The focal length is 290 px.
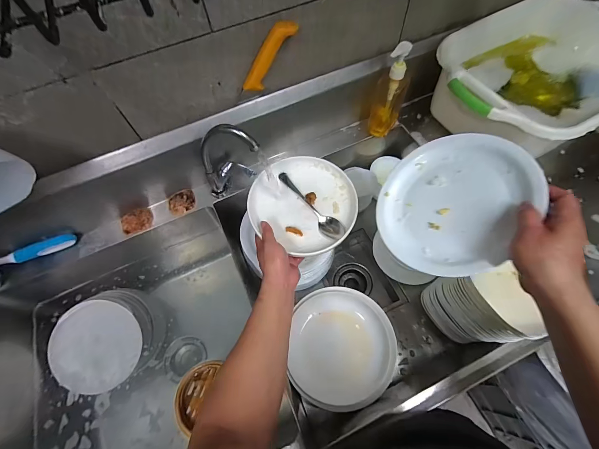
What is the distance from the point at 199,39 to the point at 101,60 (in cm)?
15.6

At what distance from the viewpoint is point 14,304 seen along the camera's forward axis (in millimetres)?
680

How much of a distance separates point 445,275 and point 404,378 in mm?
402

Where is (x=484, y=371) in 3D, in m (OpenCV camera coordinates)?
(0.330, 0.263, 0.516)

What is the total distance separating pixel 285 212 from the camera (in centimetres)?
61.9

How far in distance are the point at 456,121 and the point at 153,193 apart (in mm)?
756

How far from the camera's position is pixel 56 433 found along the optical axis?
1.988 ft

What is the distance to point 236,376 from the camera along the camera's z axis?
372mm

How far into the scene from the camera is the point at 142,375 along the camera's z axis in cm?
64.6

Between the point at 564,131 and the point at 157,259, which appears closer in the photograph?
the point at 564,131

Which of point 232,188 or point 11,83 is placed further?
point 232,188

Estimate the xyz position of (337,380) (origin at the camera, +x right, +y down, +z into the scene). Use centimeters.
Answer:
(8.2, 33.5, 61.6)

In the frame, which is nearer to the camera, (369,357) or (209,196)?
(369,357)

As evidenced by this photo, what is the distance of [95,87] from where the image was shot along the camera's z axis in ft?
1.572

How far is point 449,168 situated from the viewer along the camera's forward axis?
0.469m

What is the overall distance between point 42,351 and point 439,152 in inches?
38.14

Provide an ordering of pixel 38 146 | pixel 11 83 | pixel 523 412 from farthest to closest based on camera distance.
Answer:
pixel 523 412, pixel 38 146, pixel 11 83

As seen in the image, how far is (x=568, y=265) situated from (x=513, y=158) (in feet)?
0.552

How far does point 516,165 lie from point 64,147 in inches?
29.86

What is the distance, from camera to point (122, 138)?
56.8 centimetres

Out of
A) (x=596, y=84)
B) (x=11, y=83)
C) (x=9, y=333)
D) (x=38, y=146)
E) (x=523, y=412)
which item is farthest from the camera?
(x=523, y=412)

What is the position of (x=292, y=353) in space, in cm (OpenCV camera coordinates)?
(-1.7, 28.5, 63.8)

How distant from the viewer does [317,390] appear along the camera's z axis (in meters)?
0.609
